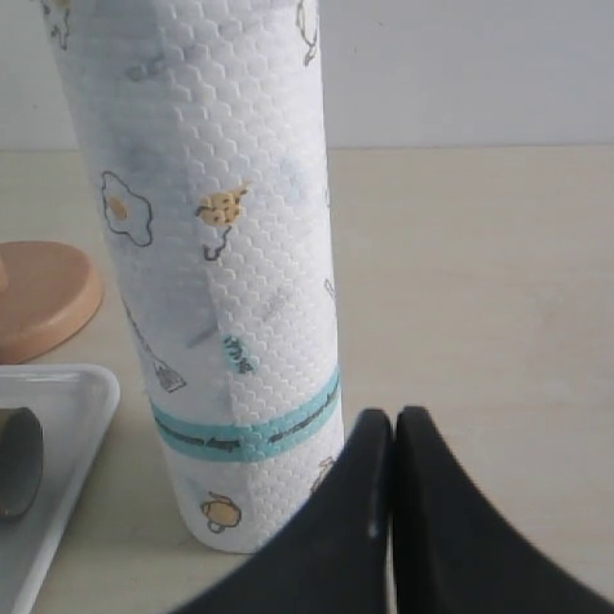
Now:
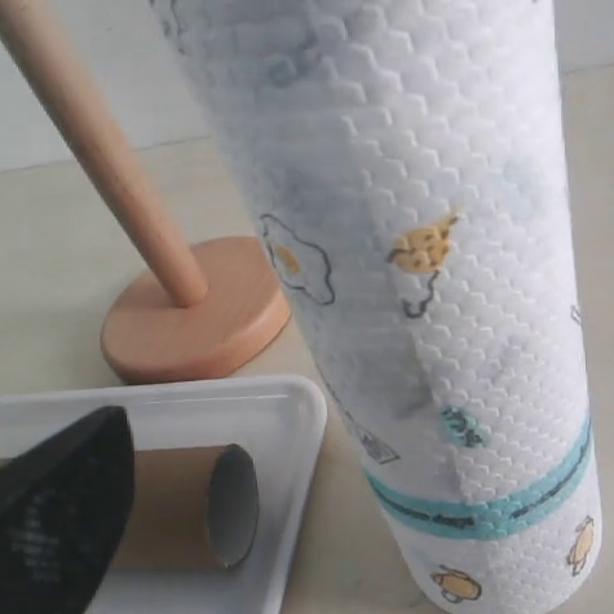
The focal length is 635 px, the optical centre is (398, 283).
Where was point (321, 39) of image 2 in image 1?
[167, 57]
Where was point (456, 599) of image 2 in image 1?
[219, 528]
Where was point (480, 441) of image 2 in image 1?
[250, 369]
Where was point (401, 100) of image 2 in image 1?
[215, 104]
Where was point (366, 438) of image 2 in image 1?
[160, 369]
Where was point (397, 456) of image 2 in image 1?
[184, 383]
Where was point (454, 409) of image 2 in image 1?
[233, 338]
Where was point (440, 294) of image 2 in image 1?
[230, 244]
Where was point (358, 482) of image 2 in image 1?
[144, 453]
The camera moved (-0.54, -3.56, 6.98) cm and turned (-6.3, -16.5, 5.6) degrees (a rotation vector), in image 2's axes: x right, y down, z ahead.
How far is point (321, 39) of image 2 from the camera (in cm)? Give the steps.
In image 1: (167, 57)
Lens distortion: small
Corrected for the turn = (167, 57) rotated by (6.3, 16.5, -5.6) degrees = (330, 7)
Disparity in y = 7 - 39 = -32 px
Pixels from centre = 7 - 283 = -276 px
Depth = (focal length · move down - pixels from centre · move ahead) / disparity = (635 · (-3.56) - (-276) · 6.98) / (-32) = (-2260.6 - (-1926.48)) / (-32) = -334.12 / (-32) = 10.4 cm
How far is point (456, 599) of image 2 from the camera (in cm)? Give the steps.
In image 1: (219, 528)
Lens distortion: small
Corrected for the turn = (219, 528) rotated by (6.3, 16.5, -5.6) degrees = (429, 450)
Disparity in y = 450 - 599 = -149 px
Pixels from centre = 450 - 283 = 167 px
Depth = (focal length · move down - pixels from centre · move ahead) / disparity = (635 · (-3.56) - 167 · 6.98) / (-149) = (-2260.6 - 1165.66) / (-149) = -3426.26 / (-149) = 23.0 cm
